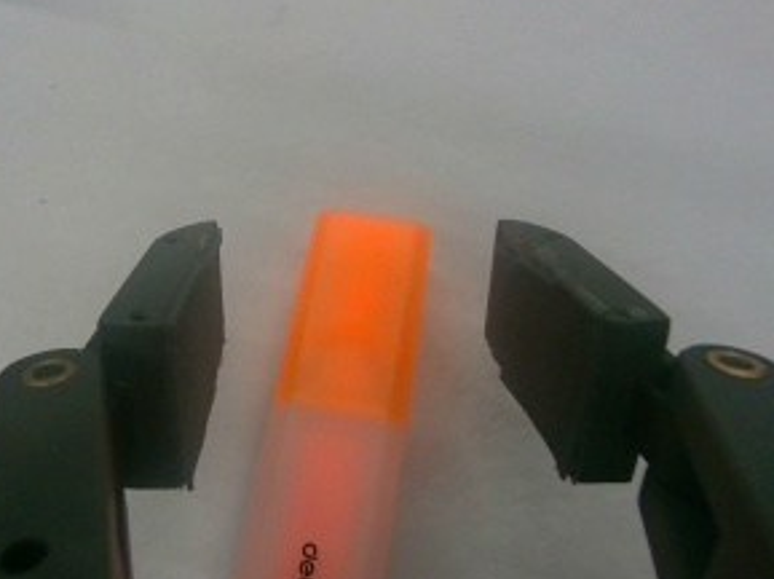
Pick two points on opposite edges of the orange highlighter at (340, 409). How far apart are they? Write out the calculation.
True size ≈ 2.3 cm
Edge pixels: (274, 400), (404, 418)
Size in pixels = √((404 − 274)² + (418 − 400)²) = 131 px
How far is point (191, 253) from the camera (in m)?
0.091
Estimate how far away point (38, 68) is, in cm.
15.9
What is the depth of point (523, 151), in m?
0.143
